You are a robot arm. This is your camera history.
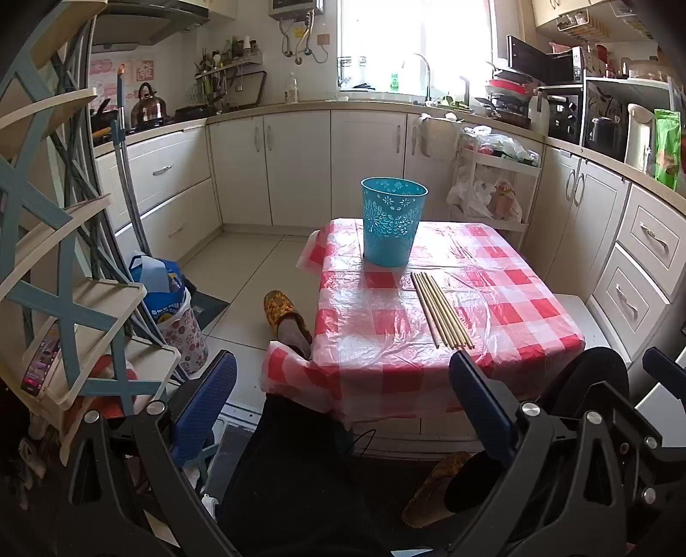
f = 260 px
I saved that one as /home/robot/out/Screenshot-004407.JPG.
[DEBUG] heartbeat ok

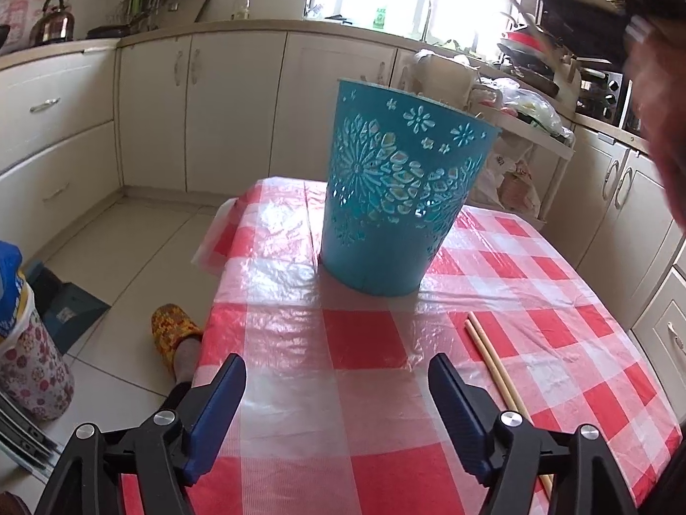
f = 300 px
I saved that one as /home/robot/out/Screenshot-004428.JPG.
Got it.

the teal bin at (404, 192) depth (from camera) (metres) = 0.189
